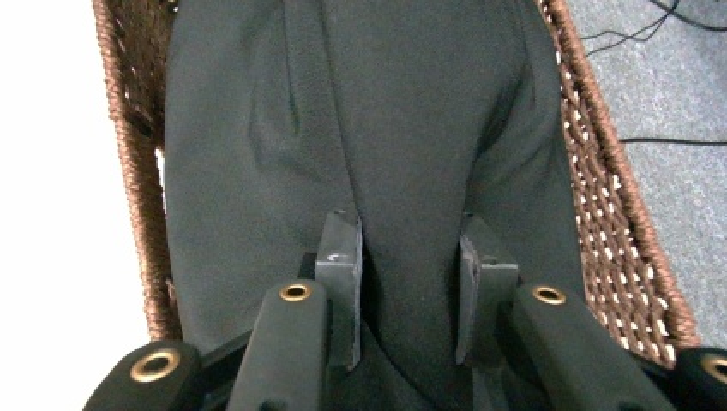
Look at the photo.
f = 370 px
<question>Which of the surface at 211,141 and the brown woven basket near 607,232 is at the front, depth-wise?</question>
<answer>surface at 211,141</answer>
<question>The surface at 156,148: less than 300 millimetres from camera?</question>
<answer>Yes</answer>
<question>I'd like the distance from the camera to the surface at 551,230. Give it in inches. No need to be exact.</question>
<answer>5</answer>
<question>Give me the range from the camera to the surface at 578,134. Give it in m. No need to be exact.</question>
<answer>0.23</answer>
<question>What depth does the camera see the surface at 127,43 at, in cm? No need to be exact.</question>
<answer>21</answer>
